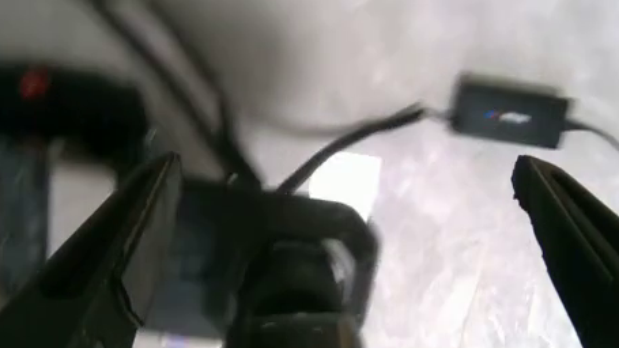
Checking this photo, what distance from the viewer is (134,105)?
1.820 feet

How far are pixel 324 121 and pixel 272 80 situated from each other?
0.373ft

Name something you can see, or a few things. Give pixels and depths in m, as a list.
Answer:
- small black box [510,110]: 0.727 m

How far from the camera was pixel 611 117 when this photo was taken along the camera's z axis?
78.5cm

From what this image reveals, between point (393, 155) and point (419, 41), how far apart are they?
20.0 cm

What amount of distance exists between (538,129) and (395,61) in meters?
0.264

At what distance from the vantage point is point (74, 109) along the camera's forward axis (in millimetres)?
547

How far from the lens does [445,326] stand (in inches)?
32.69

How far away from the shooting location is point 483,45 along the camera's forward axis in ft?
2.485

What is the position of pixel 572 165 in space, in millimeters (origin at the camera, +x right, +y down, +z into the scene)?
(470, -16, 783)

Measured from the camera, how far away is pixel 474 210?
789 mm

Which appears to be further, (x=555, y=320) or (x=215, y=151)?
(x=555, y=320)

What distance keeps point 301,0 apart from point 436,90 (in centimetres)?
27.5

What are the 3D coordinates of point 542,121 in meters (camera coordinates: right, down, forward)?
(0.387, -0.087, 0.729)

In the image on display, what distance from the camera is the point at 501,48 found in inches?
29.88

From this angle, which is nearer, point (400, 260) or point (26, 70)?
point (26, 70)

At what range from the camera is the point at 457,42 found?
756 millimetres
